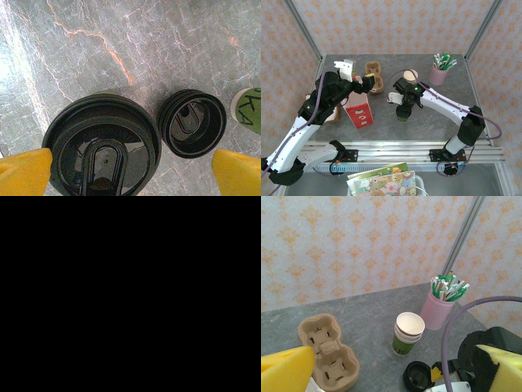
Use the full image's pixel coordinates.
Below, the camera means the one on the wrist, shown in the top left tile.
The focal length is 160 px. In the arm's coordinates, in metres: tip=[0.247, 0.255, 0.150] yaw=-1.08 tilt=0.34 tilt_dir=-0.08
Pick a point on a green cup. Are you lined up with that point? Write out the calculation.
Green cup: at (248, 111)
Going straight down, the gripper lands at: (128, 144)
Gap right in the picture ~ 0.187 m
Gap up in the picture ~ -0.009 m, ignoring height (the point only appears above the landing spot because of the viewpoint)
Picture right, in the arm's axes = (cos(yaw), sin(yaw)) = (cos(-1.08), sin(-1.08)) = (0.471, -0.882)
Picture up, in the arm's axes = (-sin(yaw), cos(yaw)) = (0.882, 0.471)
Move = gap right * picture right + gap up * picture up = 0.187 * (0.471, -0.882) + (-0.009) * (0.882, 0.471) = (0.080, -0.169) m
Target = tip + move = (0.247, 0.255) + (0.080, -0.169) = (0.327, 0.086) m
Length of the move = sqrt(0.080**2 + (-0.169)**2) = 0.187 m
Lined up (within 0.02 m)? 0.187 >= 0.02, so no
